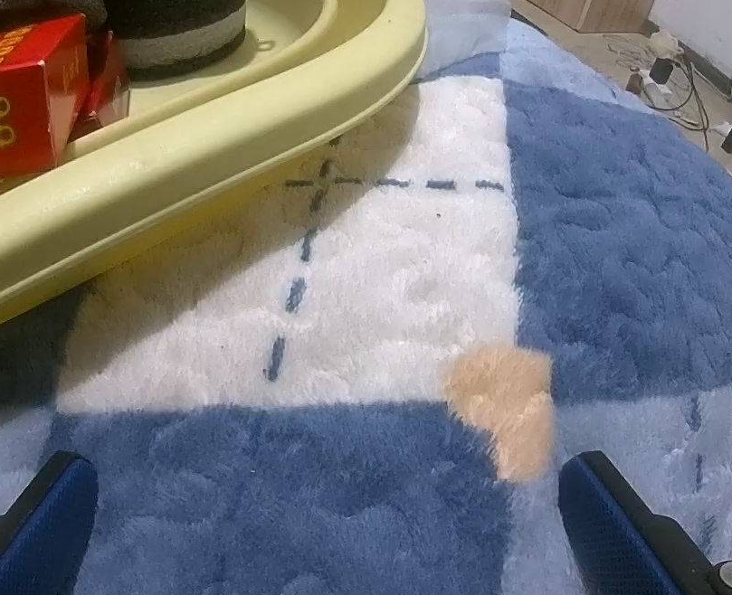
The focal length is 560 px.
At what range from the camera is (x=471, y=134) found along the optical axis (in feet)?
0.63

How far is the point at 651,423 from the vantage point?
13.6cm

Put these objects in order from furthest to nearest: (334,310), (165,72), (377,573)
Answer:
(165,72)
(334,310)
(377,573)

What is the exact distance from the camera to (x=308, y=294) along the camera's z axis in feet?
0.48

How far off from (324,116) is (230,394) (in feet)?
0.25

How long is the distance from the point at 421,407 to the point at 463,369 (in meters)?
0.02

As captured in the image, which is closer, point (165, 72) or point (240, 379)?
point (240, 379)

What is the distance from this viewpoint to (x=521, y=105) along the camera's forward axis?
0.689 feet

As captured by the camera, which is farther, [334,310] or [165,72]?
[165,72]

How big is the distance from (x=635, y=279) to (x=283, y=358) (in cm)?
11.2

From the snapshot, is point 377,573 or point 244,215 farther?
point 244,215

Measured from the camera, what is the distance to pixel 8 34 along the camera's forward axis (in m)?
0.13

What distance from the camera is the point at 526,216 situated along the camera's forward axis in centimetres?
17.1

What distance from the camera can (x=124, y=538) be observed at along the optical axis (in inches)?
4.09

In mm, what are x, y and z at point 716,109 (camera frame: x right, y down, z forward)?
(1107, -583, 1410)

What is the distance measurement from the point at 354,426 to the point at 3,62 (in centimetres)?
12.6

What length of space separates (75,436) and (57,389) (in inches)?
0.56

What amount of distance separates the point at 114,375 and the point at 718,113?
6.023 feet

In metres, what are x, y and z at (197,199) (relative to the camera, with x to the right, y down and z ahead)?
(-0.041, -0.024, 0.129)

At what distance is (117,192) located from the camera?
0.374 ft

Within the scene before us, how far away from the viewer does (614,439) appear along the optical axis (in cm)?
13.2

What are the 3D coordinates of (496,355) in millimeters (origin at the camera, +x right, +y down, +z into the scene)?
(34, 15, 141)

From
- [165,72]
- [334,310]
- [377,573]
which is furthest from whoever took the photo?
[165,72]
